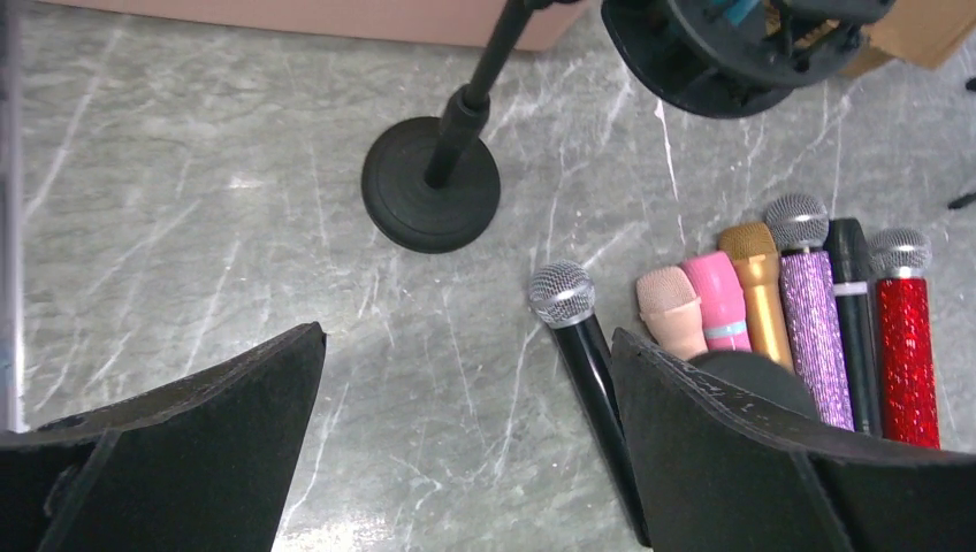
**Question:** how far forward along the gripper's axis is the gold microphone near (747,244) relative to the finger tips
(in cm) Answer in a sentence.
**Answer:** The forward offset of the gold microphone near (747,244) from the gripper's fingertips along the gripper's axis is 21.3 cm.

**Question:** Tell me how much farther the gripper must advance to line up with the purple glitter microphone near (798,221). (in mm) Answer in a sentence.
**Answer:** The forward distance from the fingertips along the approach axis to the purple glitter microphone near (798,221) is 239 mm.

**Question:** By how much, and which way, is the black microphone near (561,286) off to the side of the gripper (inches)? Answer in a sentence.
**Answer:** The horizontal offset in the image from the tool tip to the black microphone near (561,286) is 2.3 in right.

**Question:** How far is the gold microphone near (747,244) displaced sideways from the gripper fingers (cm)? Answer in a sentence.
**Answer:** Measured left/right from the fingertips, the gold microphone near (747,244) sits 22.8 cm right.

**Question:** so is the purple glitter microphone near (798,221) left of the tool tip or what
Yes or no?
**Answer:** No

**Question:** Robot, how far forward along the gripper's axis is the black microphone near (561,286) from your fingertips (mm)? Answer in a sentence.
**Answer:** Projected onto the approach axis, the distance from the fingertips to the black microphone near (561,286) comes to 146 mm.

